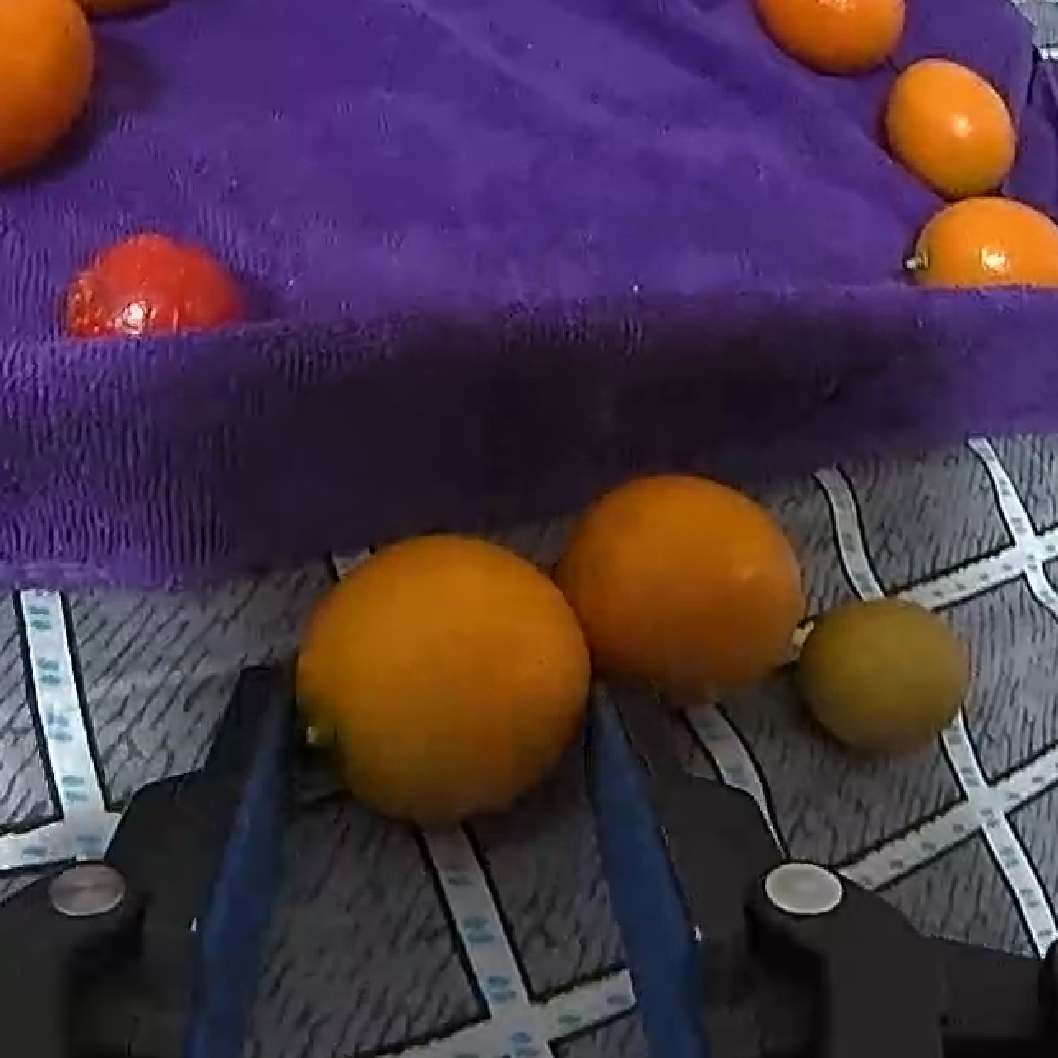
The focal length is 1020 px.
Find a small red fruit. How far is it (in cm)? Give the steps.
Location: (150, 283)
Endpoints: (69, 289), (232, 279)
Apparent size = √((232 - 69)² + (289 - 279)²) = 163 px
Physical size ≈ 2.2 cm
Depth = focal length · physical size / apparent size = 1020 · 2.2 / 163 = 13.8 cm
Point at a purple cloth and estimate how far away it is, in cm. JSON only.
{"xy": [461, 89], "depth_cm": 19.5}
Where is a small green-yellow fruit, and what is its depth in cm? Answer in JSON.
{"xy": [882, 668], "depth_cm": 12.9}
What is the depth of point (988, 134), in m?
0.203
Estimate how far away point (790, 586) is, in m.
0.126
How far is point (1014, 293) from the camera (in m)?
0.153
